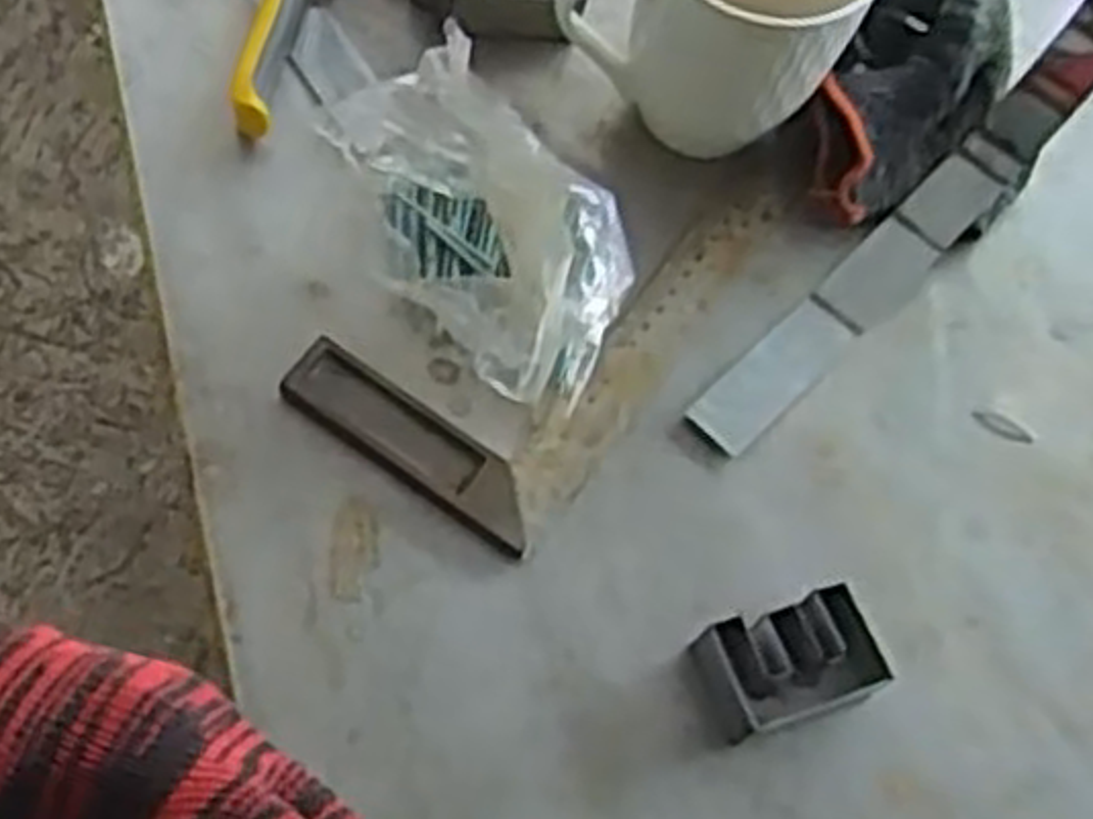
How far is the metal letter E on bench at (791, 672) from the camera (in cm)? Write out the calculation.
Edges: (699, 691), (874, 634)
Actual span ≈ 6.4 cm
Span in the image = √((874 − 699)² + (691 − 634)²) = 184 px
Focal length ≈ 1460 px
Distance = focal length × actual span / span in the image = 1460 × 6.4 / 184 = 50.8 cm
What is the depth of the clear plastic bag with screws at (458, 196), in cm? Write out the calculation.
Edges: (330, 105), (587, 384)
Actual span ≈ 14.4 cm
Span in the image = √((587 − 330)² + (384 − 105)²) = 379 px
Distance = focal length × actual span / span in the image = 1460 × 14.4 / 379 = 55.5 cm
